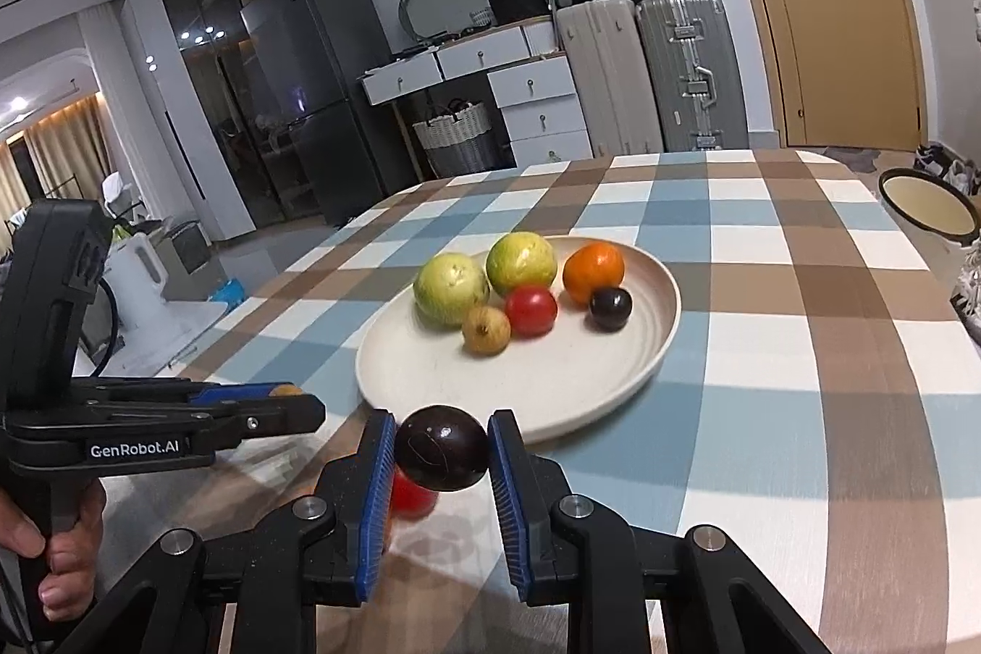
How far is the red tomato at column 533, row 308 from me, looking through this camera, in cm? Roughly 27cm.
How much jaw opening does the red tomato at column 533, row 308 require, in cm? Roughly 3cm.
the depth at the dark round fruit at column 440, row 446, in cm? Roughly 12cm.
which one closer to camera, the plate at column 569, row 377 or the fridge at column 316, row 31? The plate.
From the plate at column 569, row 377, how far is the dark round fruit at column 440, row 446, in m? Roughly 0.14m.
